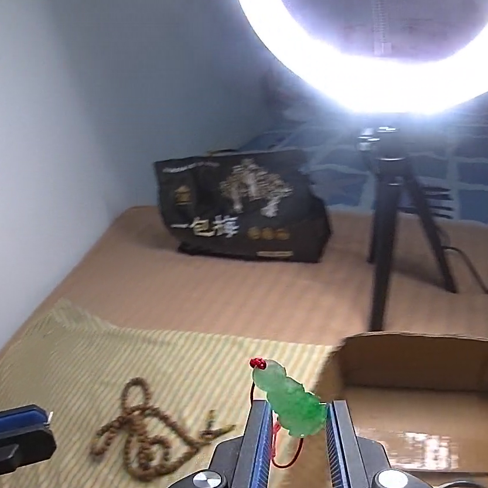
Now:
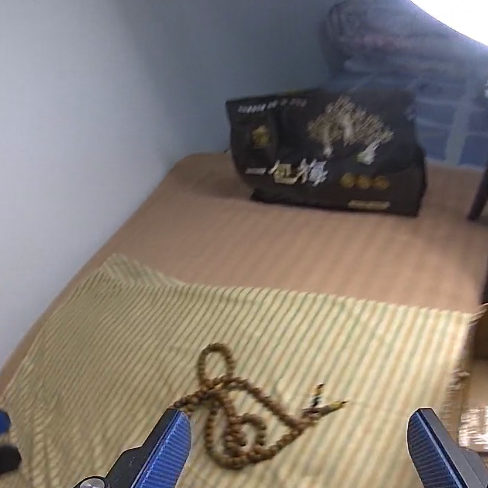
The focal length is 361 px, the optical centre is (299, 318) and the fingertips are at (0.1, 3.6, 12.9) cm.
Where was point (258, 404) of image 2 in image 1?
[166, 428]
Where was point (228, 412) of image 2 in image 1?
[142, 435]
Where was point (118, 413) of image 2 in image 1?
[58, 437]
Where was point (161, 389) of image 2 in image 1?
[92, 417]
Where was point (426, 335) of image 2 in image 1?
[309, 368]
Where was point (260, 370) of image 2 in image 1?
[170, 400]
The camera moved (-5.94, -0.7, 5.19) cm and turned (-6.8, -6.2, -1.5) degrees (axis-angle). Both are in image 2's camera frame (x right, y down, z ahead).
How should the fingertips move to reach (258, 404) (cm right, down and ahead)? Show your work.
In image 1: (166, 428)
Lens distortion: too large to triangulate
Depth ≈ 28.5 cm
Right of the camera ≈ -3.3 cm
Down from the camera ≈ 7.0 cm
From the fingertips = (right, down, depth) - fingertips = (-3.3, 7.0, 28.5) - (0.1, 3.6, 12.9) = (-3.4, 3.4, 15.6) cm
Would the fingertips close on that exact spot? no
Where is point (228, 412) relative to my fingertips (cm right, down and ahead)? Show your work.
In image 1: (142, 435)
Lens distortion: too large to triangulate
Depth ≈ 27.9 cm
Right of the camera ≈ -5.7 cm
Down from the camera ≈ 7.5 cm
From the fingertips = (right, down, depth) - fingertips = (-5.7, 7.5, 27.9) - (0.1, 3.6, 12.9) = (-5.8, 3.9, 15.0) cm
Would the fingertips close on that exact spot? no
